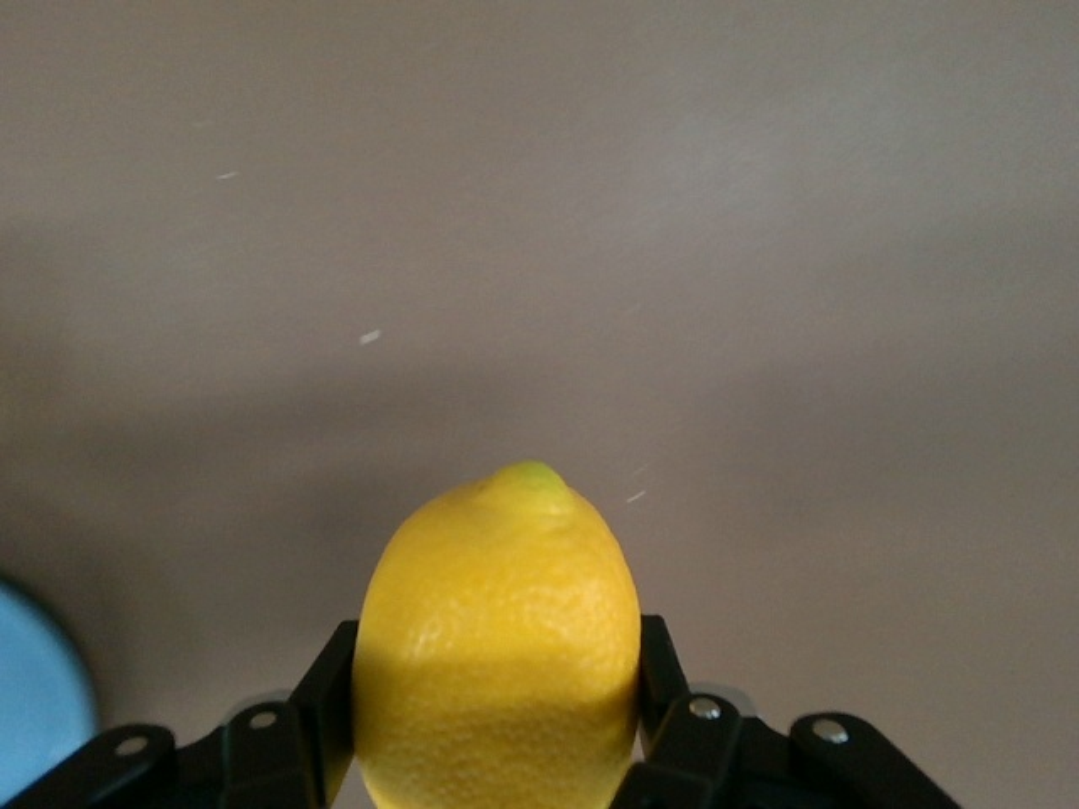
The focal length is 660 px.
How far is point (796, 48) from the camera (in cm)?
31.1
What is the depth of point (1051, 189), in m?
0.33
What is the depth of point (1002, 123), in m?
0.32
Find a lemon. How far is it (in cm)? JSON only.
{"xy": [499, 636], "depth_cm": 12.7}
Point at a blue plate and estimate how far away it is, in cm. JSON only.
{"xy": [46, 690], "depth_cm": 34.5}
